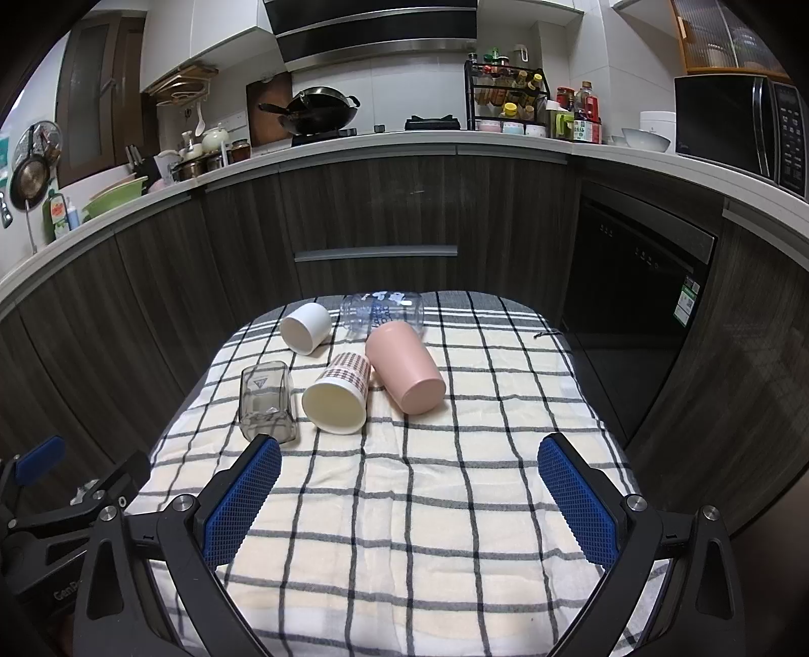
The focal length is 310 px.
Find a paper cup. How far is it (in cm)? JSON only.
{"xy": [332, 402], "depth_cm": 32.8}
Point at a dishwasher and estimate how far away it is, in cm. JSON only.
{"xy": [638, 270], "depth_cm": 54.6}
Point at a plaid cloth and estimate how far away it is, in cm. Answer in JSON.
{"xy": [422, 534], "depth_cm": 24.3}
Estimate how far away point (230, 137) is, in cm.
122.7
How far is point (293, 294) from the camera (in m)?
1.174
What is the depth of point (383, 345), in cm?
38.1
